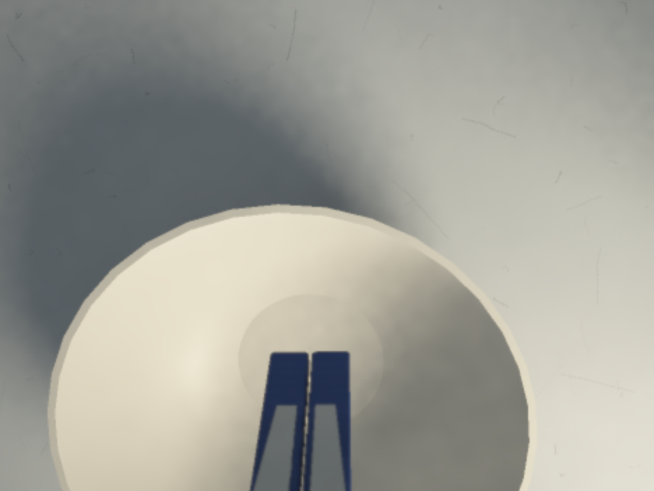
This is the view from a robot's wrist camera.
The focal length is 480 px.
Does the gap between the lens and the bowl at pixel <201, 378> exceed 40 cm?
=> no
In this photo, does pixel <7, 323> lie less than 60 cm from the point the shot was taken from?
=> yes
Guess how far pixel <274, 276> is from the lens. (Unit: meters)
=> ~0.245 m
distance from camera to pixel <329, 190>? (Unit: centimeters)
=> ~24.0 cm
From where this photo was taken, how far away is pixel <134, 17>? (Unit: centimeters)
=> ~22.8 cm
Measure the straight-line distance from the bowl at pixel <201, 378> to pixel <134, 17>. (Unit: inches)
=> ~7.1 in
